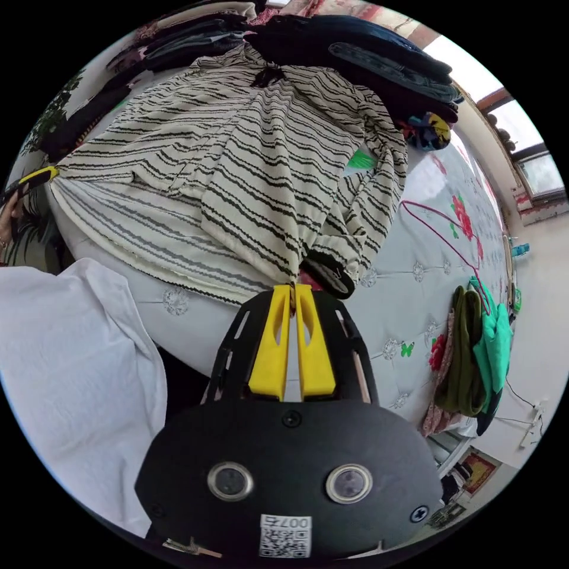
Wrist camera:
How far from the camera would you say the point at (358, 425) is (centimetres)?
3.9 centimetres.
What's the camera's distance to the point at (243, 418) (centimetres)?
4.4 centimetres.
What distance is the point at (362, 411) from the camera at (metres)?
0.043 metres.
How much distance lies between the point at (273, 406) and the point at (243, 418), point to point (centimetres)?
1.1 centimetres.
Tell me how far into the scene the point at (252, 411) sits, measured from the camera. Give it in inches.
1.8 inches.
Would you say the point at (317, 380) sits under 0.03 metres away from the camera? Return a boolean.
False
